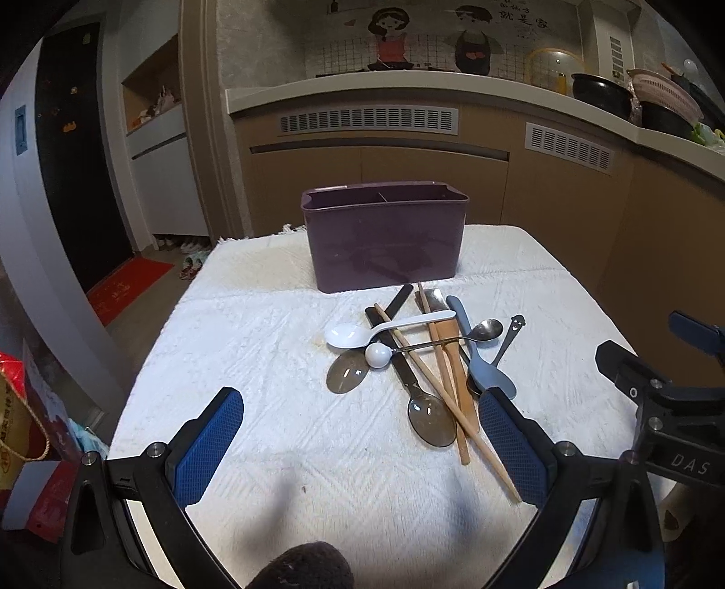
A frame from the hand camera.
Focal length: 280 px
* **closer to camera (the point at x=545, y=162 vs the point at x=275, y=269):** The point at x=275, y=269
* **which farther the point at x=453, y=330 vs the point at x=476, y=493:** The point at x=453, y=330
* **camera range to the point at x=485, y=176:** 678 millimeters
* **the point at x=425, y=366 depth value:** 234 millimeters
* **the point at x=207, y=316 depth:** 307 millimeters
